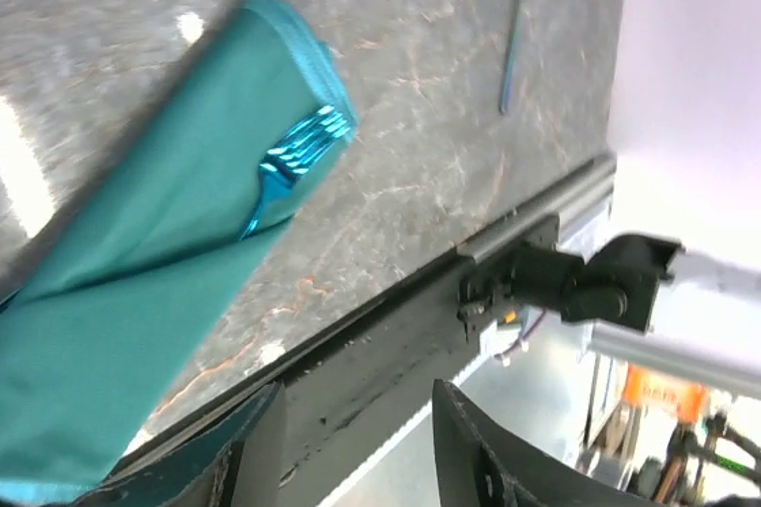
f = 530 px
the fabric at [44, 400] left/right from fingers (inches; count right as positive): -5.0
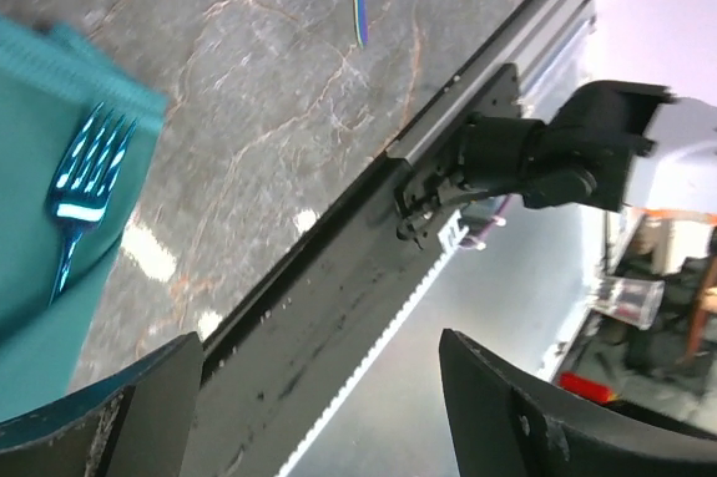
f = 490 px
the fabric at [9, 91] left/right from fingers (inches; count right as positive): -4.5
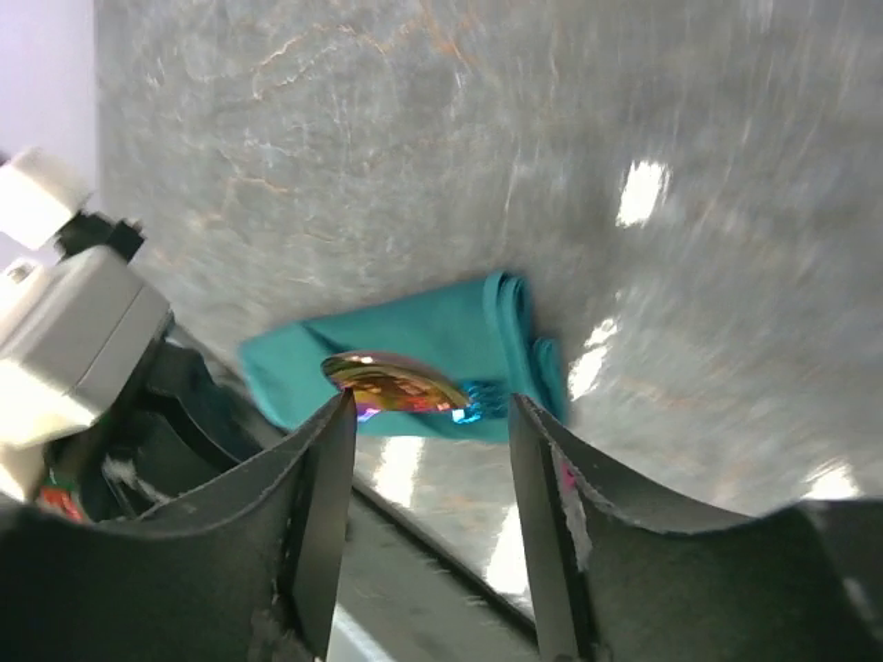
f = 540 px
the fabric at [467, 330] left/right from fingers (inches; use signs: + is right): +0.7
